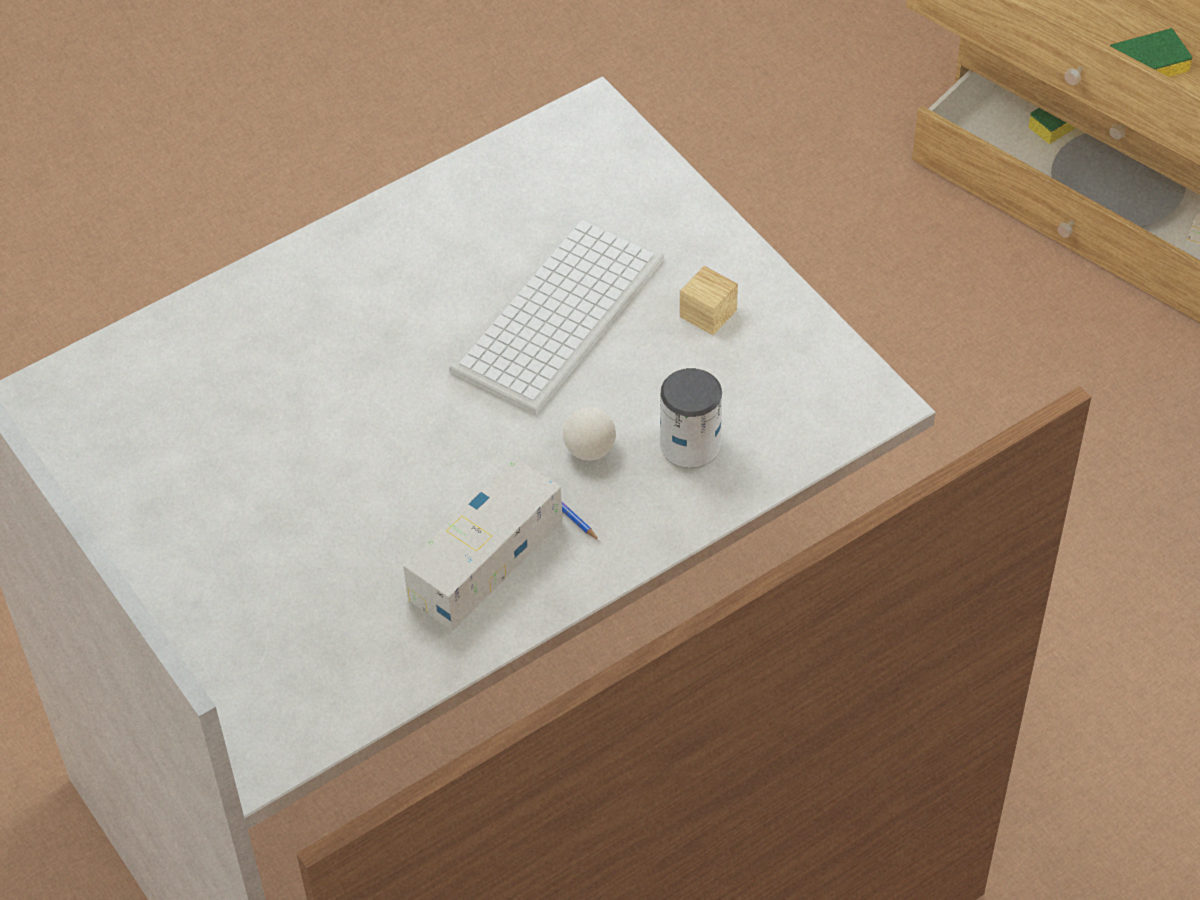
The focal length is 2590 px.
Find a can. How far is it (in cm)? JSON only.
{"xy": [690, 417], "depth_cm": 305.8}
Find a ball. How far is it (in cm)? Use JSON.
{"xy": [589, 433], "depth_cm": 310.5}
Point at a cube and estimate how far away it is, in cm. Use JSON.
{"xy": [708, 300], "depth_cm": 323.5}
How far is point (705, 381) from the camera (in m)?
3.08
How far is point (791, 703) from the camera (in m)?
2.95
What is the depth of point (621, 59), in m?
4.89
